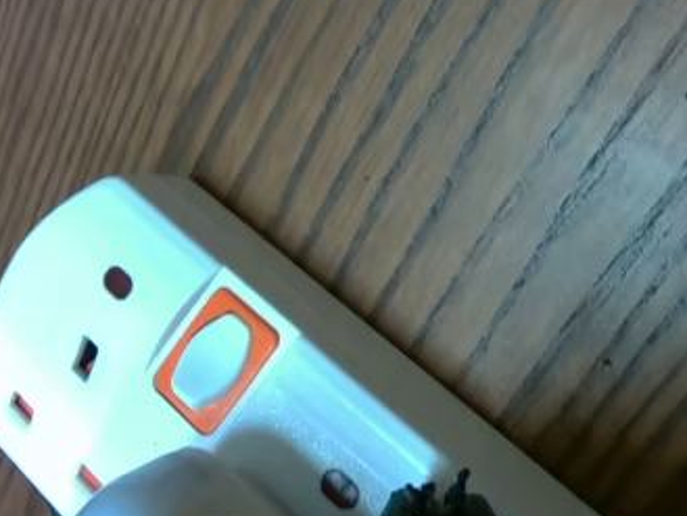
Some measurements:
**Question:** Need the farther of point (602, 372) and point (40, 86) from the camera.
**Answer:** point (40, 86)

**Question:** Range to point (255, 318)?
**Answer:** approx. 117 mm

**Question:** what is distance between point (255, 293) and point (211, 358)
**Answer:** approx. 13 mm

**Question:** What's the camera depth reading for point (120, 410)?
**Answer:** approx. 129 mm

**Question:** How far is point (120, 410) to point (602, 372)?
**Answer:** approx. 85 mm

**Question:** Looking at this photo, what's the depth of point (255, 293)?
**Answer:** approx. 119 mm

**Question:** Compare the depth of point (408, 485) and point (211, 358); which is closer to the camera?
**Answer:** point (408, 485)

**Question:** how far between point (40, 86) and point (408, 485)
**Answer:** approx. 131 mm

